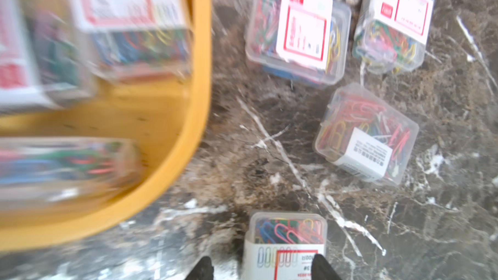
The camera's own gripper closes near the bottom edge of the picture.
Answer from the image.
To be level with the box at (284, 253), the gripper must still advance 17 mm.
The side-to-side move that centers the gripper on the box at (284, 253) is 13 mm to the right.
